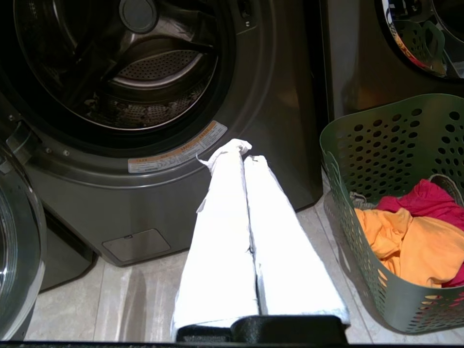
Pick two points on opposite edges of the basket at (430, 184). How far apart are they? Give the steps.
Actual size ≈ 44.3 cm
Opposite edges: (417, 96), (451, 328)
Size in pixels = √((451 - 417)² + (328 - 96)²) = 234 px
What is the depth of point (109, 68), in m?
1.04
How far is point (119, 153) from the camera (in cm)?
69.4
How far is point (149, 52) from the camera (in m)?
1.03
